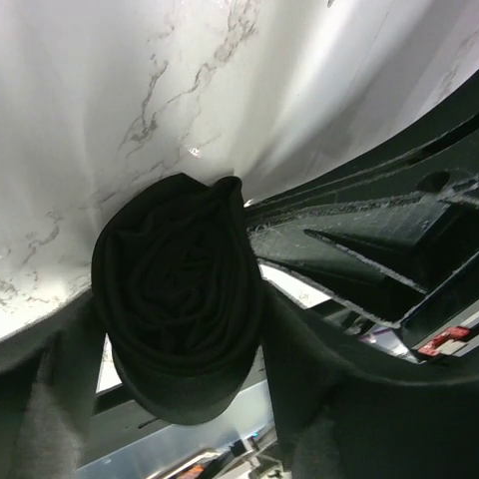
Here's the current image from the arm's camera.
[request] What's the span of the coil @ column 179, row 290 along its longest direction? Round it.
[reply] 8 centimetres
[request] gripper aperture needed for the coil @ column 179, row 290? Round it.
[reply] 5 centimetres
